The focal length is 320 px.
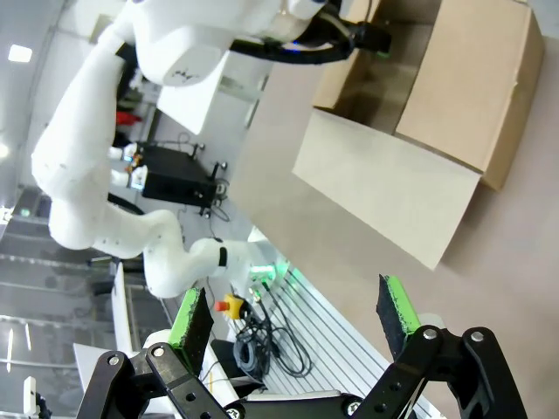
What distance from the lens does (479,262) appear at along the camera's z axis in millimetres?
387

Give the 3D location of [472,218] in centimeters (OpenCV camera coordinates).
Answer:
(28.0, 0.4, 40.6)

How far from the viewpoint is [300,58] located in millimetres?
334

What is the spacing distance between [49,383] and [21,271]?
1612 mm

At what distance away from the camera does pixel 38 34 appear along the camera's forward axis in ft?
9.608

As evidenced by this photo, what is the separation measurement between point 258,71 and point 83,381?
99.89 inches

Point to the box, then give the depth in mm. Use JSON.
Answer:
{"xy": [472, 79], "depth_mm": 301}

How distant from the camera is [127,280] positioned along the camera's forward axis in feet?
9.938

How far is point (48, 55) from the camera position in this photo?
3466 mm

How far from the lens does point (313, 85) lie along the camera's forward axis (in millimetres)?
733

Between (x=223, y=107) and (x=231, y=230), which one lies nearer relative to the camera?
(x=231, y=230)

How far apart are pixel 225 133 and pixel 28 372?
3.130 meters

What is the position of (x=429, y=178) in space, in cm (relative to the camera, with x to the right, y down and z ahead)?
(18.8, -4.7, 36.9)

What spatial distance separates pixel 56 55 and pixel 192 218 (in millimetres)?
3539

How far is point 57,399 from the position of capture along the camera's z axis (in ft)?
6.883

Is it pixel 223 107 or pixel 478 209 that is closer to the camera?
pixel 478 209

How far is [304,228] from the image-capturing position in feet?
2.275

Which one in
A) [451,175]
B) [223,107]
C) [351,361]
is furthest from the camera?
[223,107]
